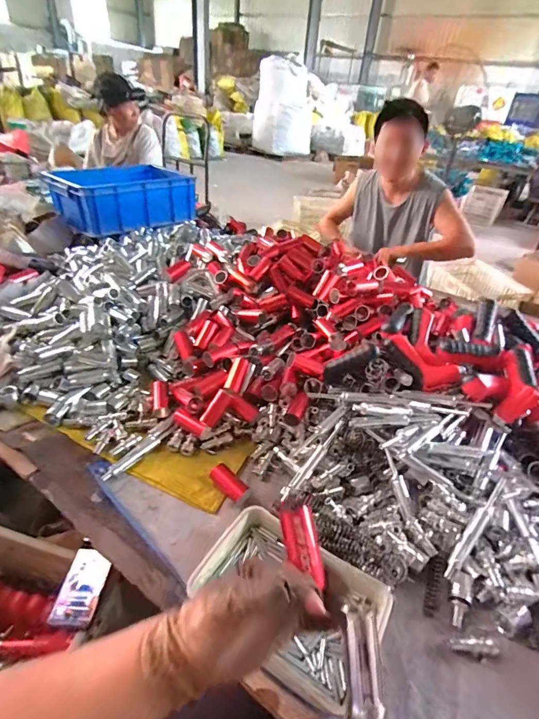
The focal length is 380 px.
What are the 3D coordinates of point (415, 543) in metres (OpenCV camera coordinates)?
(0.192, 0.243, 0.506)

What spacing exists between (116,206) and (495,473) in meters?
1.142

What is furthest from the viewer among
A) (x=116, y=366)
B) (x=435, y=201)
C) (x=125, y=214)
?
(x=435, y=201)

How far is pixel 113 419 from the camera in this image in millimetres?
664

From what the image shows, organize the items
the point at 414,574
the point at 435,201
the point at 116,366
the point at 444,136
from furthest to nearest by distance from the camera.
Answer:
the point at 444,136 > the point at 435,201 > the point at 116,366 > the point at 414,574

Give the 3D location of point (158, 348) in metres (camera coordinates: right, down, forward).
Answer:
(-0.244, -0.023, 0.845)

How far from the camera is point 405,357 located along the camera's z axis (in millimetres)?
674

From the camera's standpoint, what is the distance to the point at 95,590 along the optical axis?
71.4cm

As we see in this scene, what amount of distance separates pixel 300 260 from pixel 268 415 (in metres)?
0.448

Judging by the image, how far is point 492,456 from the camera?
0.598 m

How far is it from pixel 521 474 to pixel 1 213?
1.376 meters

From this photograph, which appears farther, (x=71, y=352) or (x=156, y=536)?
(x=71, y=352)

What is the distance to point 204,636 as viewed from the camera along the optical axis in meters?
0.285

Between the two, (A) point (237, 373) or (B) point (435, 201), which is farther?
(B) point (435, 201)

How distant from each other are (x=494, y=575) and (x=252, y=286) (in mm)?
677

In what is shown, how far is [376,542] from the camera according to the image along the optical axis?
0.500 m

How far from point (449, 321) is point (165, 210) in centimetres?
91.8

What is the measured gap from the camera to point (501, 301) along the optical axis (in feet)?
7.126

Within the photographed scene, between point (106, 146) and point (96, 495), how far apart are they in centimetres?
206.8

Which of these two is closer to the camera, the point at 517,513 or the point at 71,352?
the point at 517,513

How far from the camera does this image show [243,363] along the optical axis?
2.274ft

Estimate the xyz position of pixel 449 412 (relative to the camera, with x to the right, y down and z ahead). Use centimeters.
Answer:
(29.3, 8.7, 62.3)

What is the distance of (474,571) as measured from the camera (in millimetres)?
489
